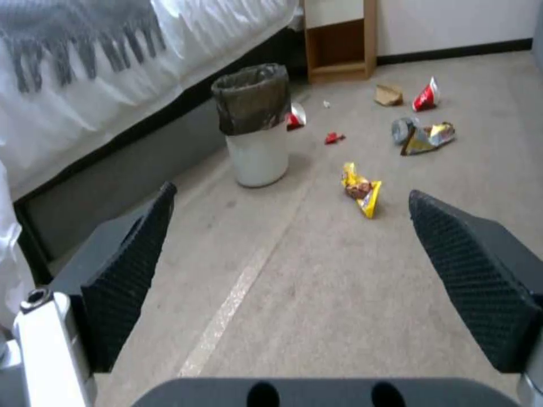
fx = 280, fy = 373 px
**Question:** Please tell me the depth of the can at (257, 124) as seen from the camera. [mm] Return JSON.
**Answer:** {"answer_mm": 832}

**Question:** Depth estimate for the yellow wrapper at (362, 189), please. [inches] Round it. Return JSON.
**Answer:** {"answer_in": 29}

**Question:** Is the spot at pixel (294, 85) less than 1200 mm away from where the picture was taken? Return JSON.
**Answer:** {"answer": false}

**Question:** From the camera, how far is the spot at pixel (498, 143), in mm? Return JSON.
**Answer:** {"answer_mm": 838}

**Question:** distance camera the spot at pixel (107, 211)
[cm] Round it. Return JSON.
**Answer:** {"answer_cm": 94}

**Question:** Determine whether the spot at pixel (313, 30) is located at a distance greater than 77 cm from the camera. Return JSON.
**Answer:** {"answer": true}

